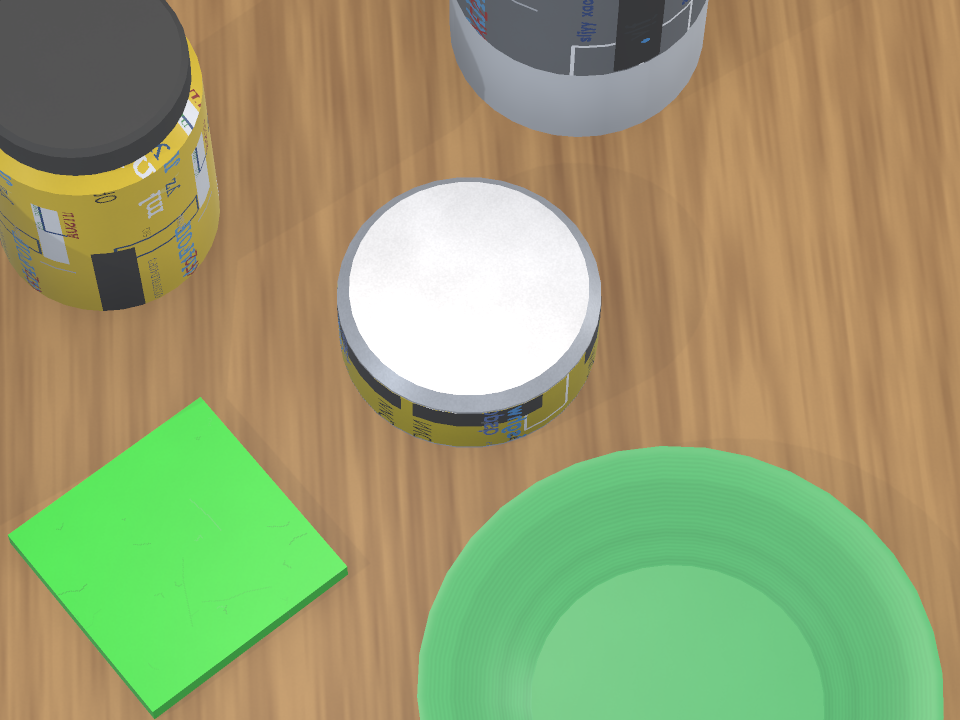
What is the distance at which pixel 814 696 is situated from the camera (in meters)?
0.99

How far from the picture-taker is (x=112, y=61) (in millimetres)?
971

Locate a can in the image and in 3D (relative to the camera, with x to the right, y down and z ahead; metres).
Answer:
(469, 312), at (-0.003, -0.015, 1.011)

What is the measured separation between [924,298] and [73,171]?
28.7 centimetres

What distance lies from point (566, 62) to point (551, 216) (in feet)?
0.17

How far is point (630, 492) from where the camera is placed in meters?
1.01

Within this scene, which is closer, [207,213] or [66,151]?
[66,151]

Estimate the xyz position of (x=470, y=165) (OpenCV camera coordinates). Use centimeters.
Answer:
(-0.3, -6.6, 107.5)

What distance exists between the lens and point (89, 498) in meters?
1.01

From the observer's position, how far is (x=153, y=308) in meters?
1.05

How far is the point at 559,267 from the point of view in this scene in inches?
40.11

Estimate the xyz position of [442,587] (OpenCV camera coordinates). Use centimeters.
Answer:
(-1.2, 7.1, 98.9)

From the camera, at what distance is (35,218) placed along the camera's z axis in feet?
3.26

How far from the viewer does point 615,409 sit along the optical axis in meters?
1.03

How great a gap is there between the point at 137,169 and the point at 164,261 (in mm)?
59
